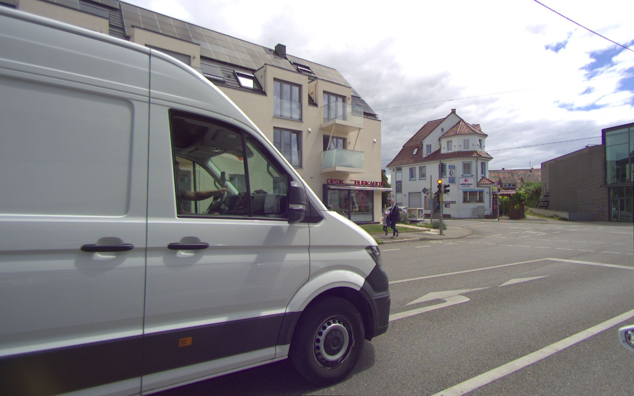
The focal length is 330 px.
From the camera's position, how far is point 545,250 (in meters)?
11.2

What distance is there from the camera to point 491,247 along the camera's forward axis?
39.6 ft

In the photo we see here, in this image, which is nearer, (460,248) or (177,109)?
(177,109)

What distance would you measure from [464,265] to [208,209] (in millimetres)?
7718

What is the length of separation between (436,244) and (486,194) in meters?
30.9

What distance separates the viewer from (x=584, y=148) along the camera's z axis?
127 feet

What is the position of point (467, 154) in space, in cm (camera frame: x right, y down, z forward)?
(1825, -547, 4009)

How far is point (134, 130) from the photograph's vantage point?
3407 mm

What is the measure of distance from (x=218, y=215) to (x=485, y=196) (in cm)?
4325

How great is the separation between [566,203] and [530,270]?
42.7 metres

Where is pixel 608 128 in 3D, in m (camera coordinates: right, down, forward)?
(30.83, -7.41, 34.65)

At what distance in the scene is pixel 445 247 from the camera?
12207 millimetres

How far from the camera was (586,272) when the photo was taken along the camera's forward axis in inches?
290

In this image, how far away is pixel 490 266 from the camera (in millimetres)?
8309

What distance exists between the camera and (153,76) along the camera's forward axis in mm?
2178

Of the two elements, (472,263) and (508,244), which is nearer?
(472,263)

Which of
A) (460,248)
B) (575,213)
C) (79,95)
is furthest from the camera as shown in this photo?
(575,213)

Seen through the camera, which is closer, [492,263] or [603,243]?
[492,263]

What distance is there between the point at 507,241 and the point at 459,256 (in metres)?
6.20

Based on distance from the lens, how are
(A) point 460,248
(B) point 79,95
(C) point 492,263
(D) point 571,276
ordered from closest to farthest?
1. (B) point 79,95
2. (D) point 571,276
3. (C) point 492,263
4. (A) point 460,248

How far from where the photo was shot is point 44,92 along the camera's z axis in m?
1.84

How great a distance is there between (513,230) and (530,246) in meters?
8.40

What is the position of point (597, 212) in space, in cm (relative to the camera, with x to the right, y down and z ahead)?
(3105, 128, 3633)
